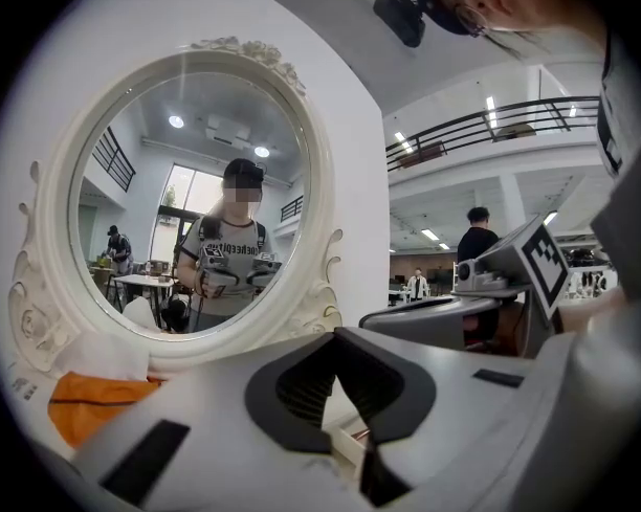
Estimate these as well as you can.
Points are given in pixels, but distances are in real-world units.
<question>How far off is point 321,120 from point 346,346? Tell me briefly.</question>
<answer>I'd say 43.6 cm.</answer>
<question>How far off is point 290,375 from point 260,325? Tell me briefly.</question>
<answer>I'd say 20.7 cm.</answer>
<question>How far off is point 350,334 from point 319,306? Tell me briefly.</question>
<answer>I'd say 24.5 cm.</answer>
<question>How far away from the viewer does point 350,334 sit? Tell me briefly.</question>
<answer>9.6 cm or so.</answer>
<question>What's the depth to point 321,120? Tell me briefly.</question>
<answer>Point 321,120 sits about 30.7 cm away.</answer>
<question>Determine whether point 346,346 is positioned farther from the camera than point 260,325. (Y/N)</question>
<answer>N.</answer>
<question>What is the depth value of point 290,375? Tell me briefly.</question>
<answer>Looks like 6.2 cm.</answer>
